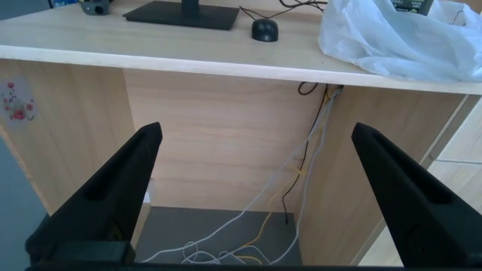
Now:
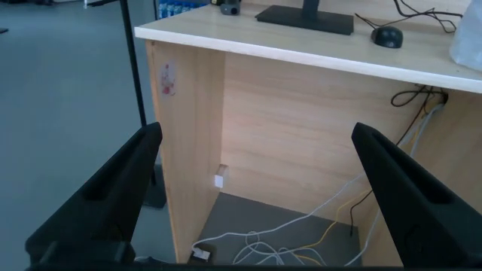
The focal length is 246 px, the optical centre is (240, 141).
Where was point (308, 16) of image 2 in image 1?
[189, 11]
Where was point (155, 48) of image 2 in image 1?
out of view
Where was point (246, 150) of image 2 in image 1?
[168, 159]
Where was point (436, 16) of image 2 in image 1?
[318, 5]
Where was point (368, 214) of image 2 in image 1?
[299, 201]
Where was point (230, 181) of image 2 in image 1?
[157, 193]
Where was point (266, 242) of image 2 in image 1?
[205, 250]
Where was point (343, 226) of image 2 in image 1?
[278, 216]
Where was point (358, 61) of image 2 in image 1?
[219, 61]
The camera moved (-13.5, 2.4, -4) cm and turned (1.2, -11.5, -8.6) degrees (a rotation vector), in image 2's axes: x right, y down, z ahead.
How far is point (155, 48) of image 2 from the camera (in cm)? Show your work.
Same point in image 1: out of view, so can't triangulate
Depth by eye ≈ 49.6 cm
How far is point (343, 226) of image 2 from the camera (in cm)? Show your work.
Same point in image 1: (278, 216)
Lens distortion: small
Corrected for the turn = (278, 216) rotated by (-1.2, 11.5, 8.6) degrees = (318, 234)
Shift in x = 318 - 343 = -25 px
Pixels from centre = 318 - 240 = 78 px
Depth = (focal length · move right - pixels from centre · move ahead) / shift = (246 · (-13.5) - 78 · (-4)) / (-25) = (-3321 - (-312)) / (-25) = -3009 / (-25) = 120.4 cm
